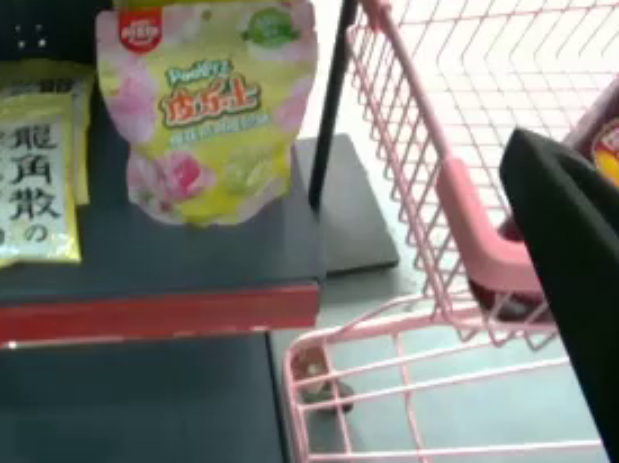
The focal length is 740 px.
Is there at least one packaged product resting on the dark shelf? Yes, there is.
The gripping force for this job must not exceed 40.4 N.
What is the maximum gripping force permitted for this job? The maximum permitted gripping force is 40.4 N.
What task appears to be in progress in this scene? Moving packaged goods between shelf and cart
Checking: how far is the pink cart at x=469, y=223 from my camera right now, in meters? The depth is 0.425 metres.
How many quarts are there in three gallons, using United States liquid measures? 12 quarts
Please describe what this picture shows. A dark shelf with a red front edge holds colorful bagged products on the left, while a pink wire shopping cart stands on the right with a black gripper part in the foreground.
